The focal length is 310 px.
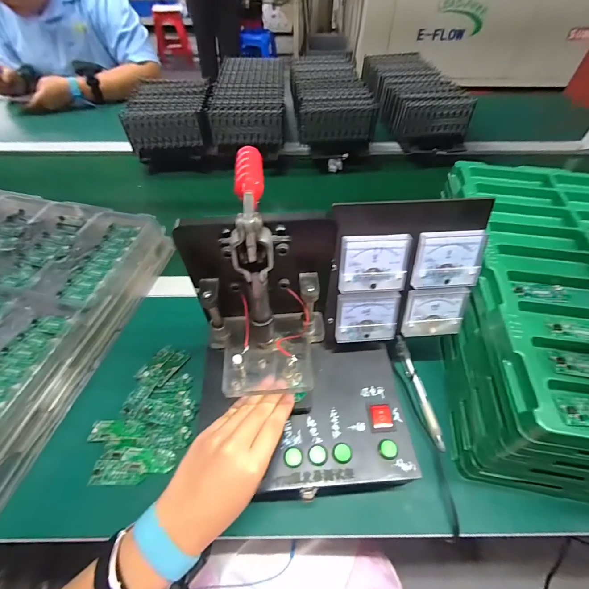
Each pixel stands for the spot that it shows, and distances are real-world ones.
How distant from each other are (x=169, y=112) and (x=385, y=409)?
0.71 m

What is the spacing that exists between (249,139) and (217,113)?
0.08m

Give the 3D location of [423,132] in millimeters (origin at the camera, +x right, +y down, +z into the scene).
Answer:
(302, -381, 723)

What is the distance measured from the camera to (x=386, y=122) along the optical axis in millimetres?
796

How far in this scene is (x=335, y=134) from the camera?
71.0cm

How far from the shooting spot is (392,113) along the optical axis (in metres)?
0.75

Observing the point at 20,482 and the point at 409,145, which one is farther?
the point at 409,145

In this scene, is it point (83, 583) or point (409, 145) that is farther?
point (409, 145)

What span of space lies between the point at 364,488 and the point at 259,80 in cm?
87.4

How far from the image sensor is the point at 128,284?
44.8cm

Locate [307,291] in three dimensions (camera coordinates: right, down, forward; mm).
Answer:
(11, -2, 260)

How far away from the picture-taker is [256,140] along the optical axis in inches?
27.72

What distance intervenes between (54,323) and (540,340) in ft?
1.83

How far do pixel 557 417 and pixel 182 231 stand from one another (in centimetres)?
32.3

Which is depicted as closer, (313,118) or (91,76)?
(313,118)

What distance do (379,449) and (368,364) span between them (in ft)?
0.29

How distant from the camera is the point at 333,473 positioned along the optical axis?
0.29m

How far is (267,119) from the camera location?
0.68 m

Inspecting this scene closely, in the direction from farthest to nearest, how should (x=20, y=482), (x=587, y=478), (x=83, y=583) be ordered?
(x=20, y=482) → (x=587, y=478) → (x=83, y=583)

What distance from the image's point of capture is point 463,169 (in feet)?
1.49

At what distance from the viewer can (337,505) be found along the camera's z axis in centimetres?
33.3

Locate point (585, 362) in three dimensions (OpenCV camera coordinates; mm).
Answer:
(265, 63, 281)

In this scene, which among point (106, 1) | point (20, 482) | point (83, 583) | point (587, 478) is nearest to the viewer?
point (83, 583)
